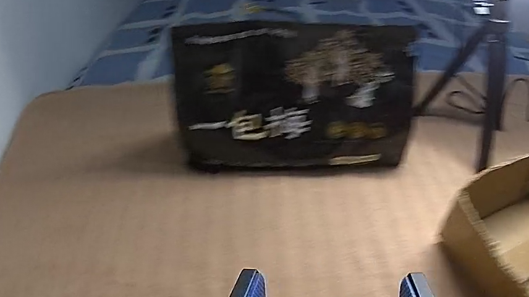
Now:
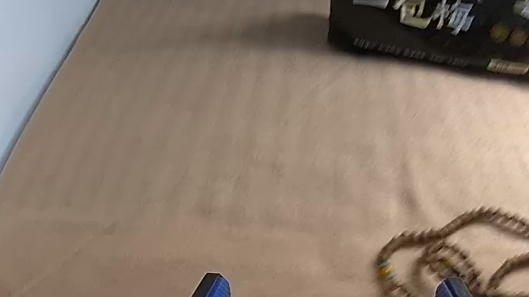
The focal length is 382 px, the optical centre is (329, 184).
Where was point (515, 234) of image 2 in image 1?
out of view
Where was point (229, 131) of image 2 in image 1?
[98, 256]
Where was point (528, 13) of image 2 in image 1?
[363, 104]
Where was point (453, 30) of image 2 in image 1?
[289, 136]
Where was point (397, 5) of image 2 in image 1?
[229, 125]
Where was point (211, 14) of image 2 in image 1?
[97, 143]
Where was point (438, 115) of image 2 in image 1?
[273, 223]
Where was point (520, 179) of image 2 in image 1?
[349, 275]
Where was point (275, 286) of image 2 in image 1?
out of view
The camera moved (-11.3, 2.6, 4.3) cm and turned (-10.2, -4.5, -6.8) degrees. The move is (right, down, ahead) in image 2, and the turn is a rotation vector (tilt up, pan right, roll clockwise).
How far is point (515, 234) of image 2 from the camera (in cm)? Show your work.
Same point in image 1: out of view, so can't triangulate
Depth by eye: about 24.2 cm
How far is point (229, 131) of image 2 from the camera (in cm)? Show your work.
Same point in image 1: (98, 256)
Lens distortion: too large to triangulate
Depth by eye: about 26.7 cm
